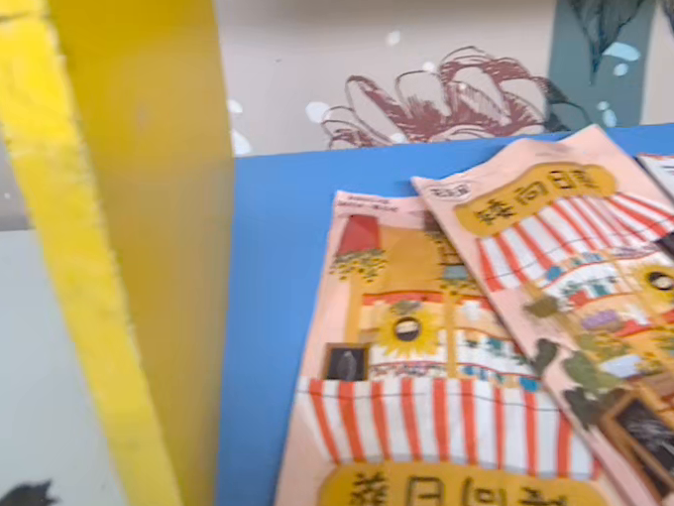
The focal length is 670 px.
**Based on this photo, what's the distance between the spot at pixel column 571, row 71 and the spot at pixel column 296, row 468? (in millimetres)**
415 millimetres

**Camera distance of the spot at pixel column 570, row 174? (in millimetres)**
310 millimetres

**What is the depth value of the spot at pixel column 327, row 262? (in millimetres)**
292 millimetres

**What depth does the camera see the spot at pixel column 571, row 71 at? (in millimetres)**
525 millimetres

**Is the spot at pixel column 440, row 407 or is the spot at pixel column 444, row 273 the farther one from the camera?**
the spot at pixel column 444, row 273

